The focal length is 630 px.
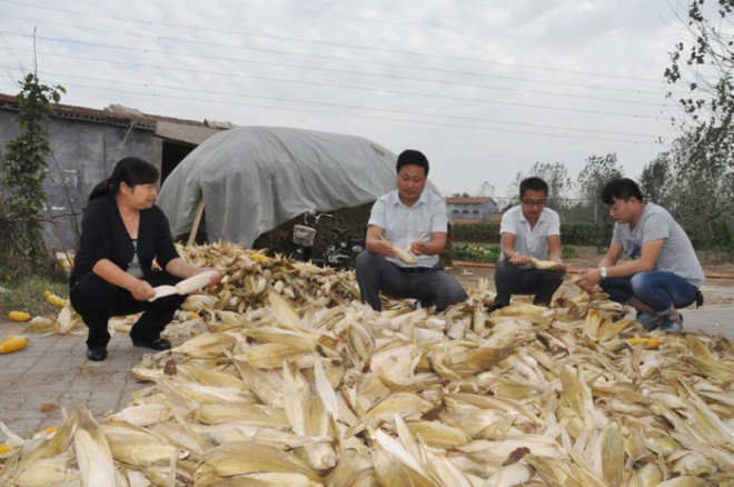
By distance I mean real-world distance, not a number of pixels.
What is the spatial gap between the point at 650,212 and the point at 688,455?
9.76ft

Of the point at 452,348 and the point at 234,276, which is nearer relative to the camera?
the point at 452,348

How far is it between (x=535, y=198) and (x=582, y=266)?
10.2m

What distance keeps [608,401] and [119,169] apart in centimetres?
306

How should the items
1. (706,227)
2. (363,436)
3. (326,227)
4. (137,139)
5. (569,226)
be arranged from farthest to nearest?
(569,226) → (706,227) → (137,139) → (326,227) → (363,436)

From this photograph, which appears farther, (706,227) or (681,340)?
(706,227)

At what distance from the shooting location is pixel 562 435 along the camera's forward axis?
2.15m

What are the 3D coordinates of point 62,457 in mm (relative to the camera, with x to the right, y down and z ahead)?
(-960, 676, 1993)

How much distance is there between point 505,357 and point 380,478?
1.22 metres

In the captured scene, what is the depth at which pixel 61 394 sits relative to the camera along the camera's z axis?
329 cm

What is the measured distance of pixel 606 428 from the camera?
209 cm

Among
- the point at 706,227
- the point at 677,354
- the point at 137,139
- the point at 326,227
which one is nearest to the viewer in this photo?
the point at 677,354

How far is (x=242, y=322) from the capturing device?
11.4 feet

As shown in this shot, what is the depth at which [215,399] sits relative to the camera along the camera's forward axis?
2406 mm

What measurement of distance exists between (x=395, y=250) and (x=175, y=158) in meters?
12.4

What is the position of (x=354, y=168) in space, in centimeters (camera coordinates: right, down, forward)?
(-23, -137, 1151)

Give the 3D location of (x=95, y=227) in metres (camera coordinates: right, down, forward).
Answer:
(-1.66, -0.10, 3.87)

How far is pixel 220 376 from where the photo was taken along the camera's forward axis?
260 centimetres

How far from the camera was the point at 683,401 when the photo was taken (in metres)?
2.63

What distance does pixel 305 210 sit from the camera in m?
10.4

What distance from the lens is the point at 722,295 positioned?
9.16 m

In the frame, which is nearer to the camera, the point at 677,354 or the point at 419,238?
the point at 677,354

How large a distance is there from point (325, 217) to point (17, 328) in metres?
6.36
